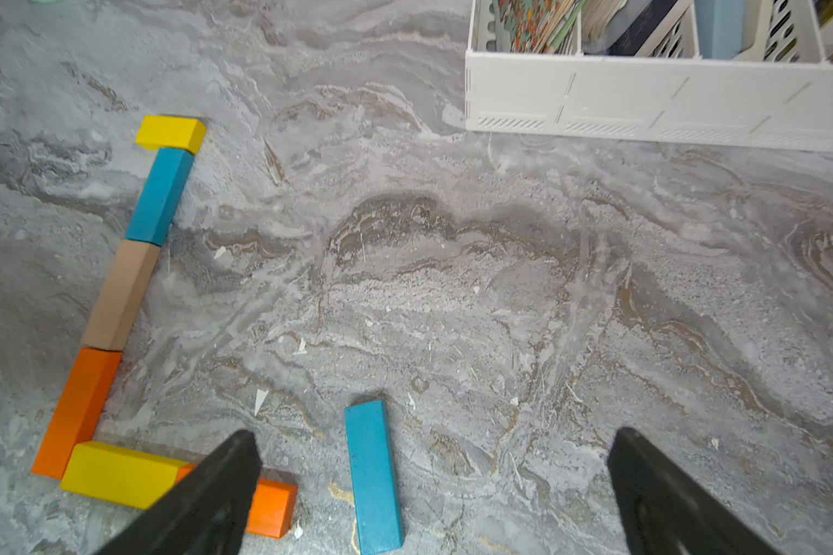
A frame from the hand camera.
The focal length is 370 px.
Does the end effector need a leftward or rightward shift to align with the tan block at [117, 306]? Left.
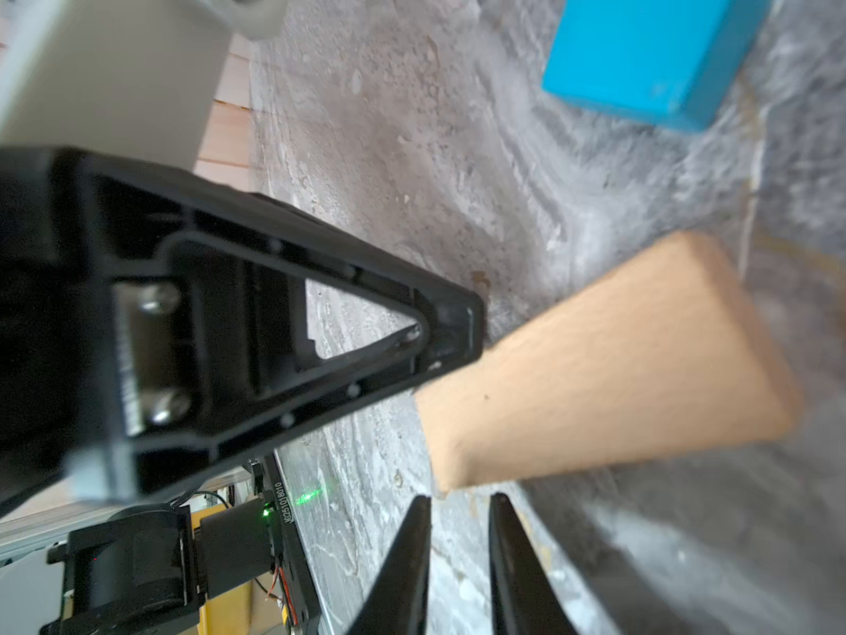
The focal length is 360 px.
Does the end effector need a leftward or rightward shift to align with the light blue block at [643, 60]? Right.
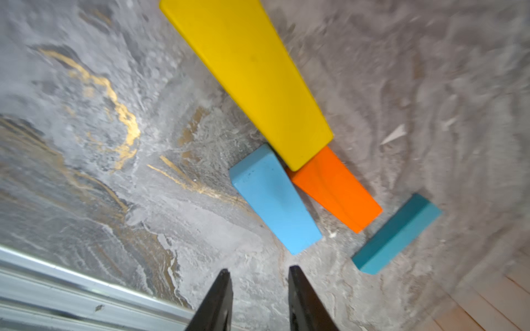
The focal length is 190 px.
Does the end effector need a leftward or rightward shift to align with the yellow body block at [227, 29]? Left.
